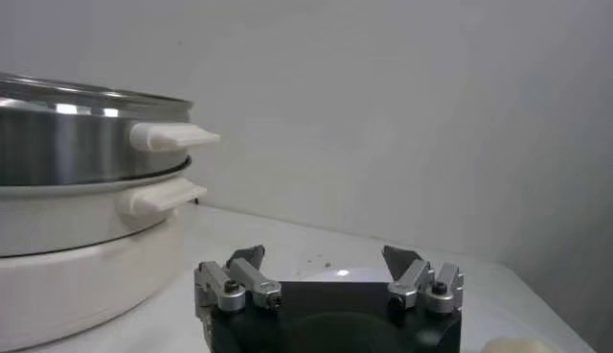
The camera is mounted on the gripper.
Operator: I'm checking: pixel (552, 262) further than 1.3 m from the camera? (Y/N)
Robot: N
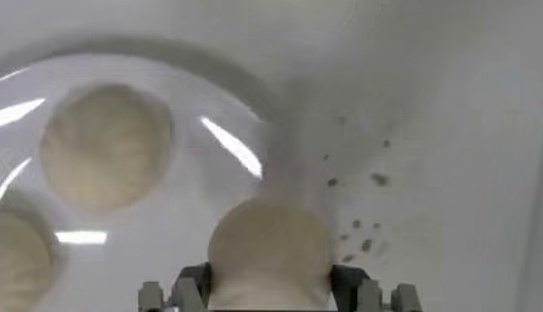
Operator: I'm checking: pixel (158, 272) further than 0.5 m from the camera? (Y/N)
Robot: N
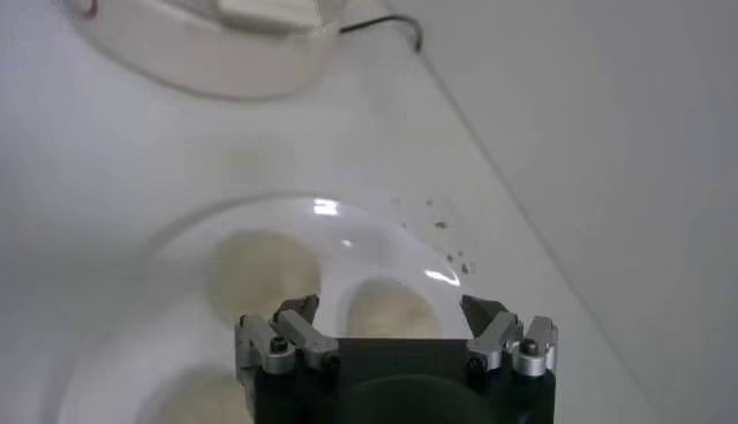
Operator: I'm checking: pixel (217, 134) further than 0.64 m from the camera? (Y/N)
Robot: N
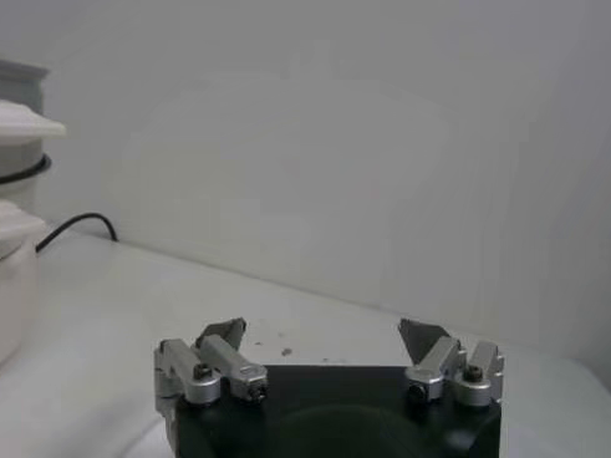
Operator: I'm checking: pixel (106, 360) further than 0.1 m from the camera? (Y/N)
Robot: Y
